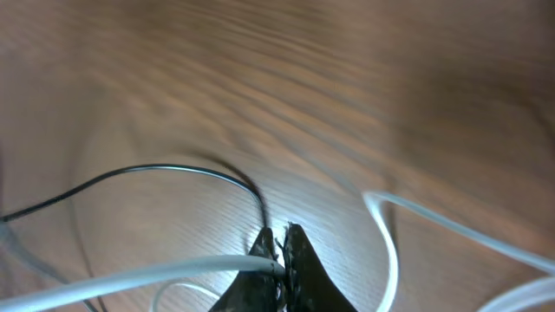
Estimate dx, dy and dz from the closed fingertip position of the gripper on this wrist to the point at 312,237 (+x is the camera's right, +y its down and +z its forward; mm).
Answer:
(27, 24, 106)

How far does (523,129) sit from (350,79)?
10.3 cm

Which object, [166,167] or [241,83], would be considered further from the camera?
[166,167]

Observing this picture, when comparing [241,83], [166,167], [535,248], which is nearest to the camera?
[535,248]

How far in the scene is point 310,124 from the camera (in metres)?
0.202

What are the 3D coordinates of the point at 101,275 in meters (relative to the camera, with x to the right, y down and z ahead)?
(-0.171, 0.118, 0.274)

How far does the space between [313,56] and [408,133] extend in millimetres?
84

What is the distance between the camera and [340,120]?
0.638 feet

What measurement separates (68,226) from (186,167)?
16.4 centimetres

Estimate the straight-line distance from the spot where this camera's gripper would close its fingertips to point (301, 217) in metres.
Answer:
0.111

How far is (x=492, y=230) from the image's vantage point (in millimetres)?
163

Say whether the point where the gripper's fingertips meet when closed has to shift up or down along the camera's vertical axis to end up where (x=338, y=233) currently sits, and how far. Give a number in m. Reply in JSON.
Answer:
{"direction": "down", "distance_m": 0.020}

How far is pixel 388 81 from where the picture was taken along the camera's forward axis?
0.603 feet

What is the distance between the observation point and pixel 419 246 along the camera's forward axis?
176 mm

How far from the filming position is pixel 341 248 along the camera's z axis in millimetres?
193

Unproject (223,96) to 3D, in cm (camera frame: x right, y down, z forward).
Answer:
(-4.2, -4.7, 22.7)

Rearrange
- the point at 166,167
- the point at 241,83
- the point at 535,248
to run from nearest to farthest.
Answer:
the point at 535,248, the point at 241,83, the point at 166,167

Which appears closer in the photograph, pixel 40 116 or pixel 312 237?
pixel 312 237

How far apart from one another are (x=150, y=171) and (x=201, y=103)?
3.11 inches

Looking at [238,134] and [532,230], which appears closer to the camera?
[532,230]

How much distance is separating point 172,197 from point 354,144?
0.521 feet

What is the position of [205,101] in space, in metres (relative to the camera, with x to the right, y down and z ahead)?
(-0.057, -0.044, 0.233)

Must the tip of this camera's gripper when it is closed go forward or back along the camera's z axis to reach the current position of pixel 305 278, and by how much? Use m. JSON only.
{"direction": "back", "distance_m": 0.031}

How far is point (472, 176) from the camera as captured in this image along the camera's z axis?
167mm

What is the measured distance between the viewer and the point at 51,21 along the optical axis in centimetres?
30.4

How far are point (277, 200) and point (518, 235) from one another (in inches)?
5.75

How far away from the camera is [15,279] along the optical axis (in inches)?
12.65
